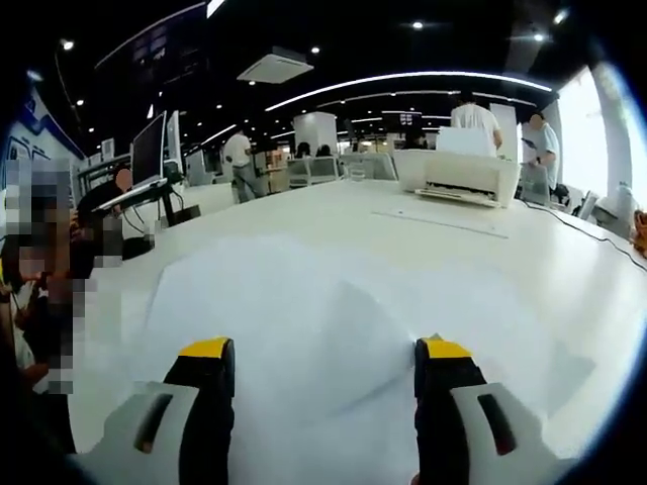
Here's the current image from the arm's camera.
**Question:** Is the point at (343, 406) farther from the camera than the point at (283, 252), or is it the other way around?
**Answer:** The point at (283, 252) is the farther one.

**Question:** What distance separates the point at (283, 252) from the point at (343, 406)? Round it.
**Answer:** I'd say 22 centimeters.

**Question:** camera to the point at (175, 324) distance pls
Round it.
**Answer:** The camera is 15 centimeters from the point at (175, 324).

